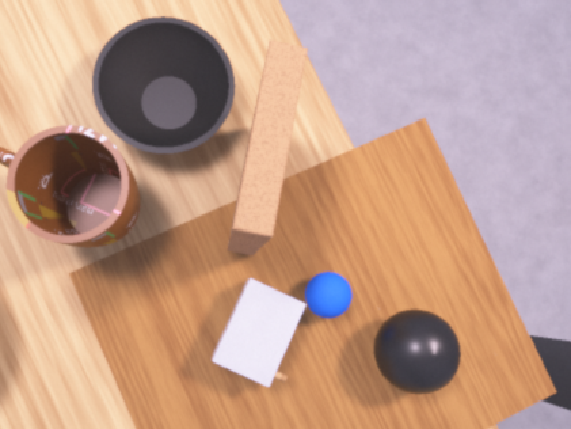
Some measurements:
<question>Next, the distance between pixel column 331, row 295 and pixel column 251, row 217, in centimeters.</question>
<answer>about 15.2 cm</answer>
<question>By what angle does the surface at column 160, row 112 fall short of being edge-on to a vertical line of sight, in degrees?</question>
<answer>about 90°</answer>
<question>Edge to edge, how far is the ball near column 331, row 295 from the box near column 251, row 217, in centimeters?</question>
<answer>about 5.3 cm</answer>
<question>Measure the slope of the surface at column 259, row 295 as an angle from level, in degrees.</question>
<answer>about 0°</answer>
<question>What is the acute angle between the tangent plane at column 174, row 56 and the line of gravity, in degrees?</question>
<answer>about 38°</answer>
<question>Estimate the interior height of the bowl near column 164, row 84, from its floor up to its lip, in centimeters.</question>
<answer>about 4.1 cm</answer>
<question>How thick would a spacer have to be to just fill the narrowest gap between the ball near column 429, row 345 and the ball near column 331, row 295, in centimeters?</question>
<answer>about 3.1 cm</answer>
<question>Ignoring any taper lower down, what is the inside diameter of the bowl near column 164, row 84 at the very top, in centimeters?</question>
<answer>about 10.6 cm</answer>
